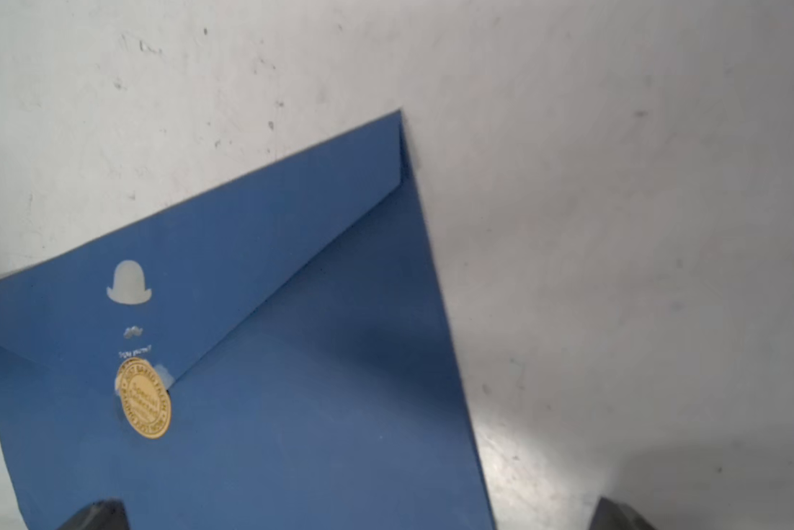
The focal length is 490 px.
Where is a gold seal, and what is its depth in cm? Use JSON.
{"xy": [143, 393], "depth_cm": 16.9}
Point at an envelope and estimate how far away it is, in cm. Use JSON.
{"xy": [220, 366], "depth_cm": 14.9}
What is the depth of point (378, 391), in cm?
12.1
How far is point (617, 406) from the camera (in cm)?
9.5
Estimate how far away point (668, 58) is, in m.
0.086
